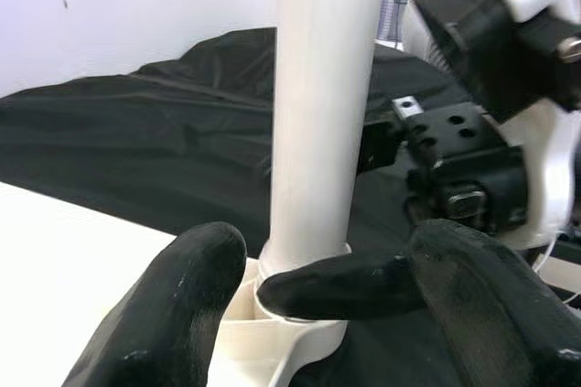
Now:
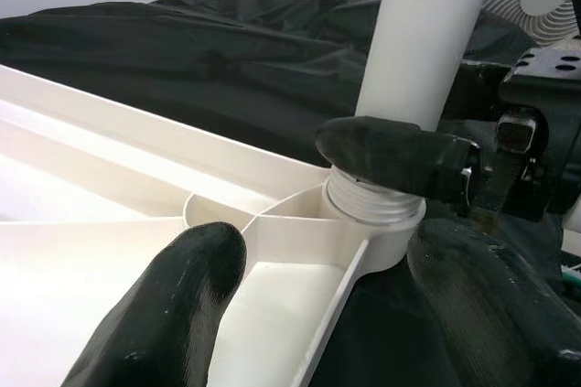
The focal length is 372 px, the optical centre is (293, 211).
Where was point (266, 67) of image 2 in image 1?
[237, 140]
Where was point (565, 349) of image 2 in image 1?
on the gripper
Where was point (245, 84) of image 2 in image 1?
[216, 159]
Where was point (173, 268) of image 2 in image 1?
on the gripper
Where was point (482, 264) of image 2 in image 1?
on the gripper
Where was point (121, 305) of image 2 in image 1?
on the gripper
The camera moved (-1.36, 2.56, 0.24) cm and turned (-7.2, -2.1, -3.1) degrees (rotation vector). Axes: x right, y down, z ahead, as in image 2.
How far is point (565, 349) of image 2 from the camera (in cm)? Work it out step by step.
Same point in image 1: it moves with the camera, so can't triangulate
Depth by eye ≈ 5.4 cm
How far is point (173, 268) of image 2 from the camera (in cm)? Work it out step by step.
Same point in image 1: it moves with the camera, so can't triangulate
Depth by eye ≈ 6.9 cm
